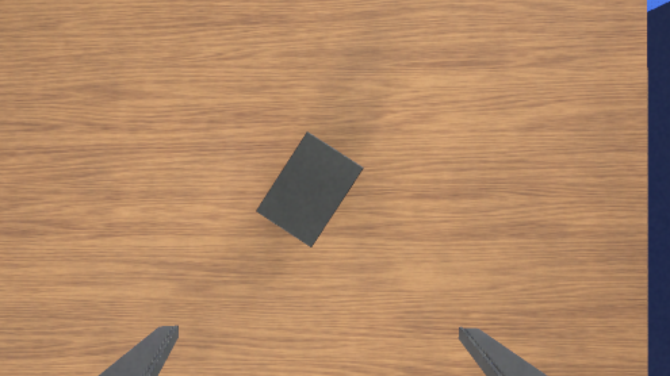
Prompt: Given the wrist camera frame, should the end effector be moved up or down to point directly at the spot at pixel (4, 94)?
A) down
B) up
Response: B

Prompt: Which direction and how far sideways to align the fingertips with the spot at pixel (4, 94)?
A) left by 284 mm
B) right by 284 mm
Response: A

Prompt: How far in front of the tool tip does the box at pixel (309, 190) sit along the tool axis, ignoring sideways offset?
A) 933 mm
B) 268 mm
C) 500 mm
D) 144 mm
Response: D

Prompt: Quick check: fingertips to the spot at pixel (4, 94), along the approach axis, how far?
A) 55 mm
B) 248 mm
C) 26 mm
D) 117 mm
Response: B

